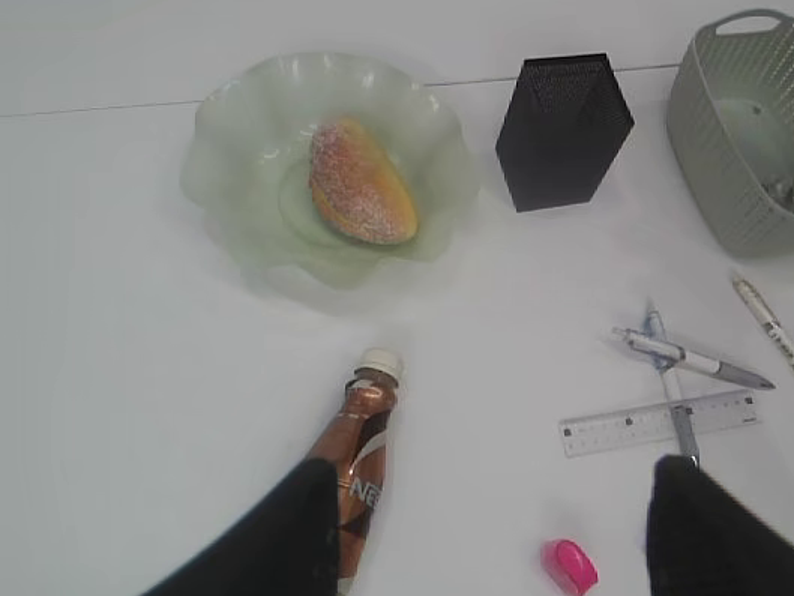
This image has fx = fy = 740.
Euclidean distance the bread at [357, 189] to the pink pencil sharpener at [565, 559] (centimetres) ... 30.2
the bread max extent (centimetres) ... 10.3
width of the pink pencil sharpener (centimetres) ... 4.1
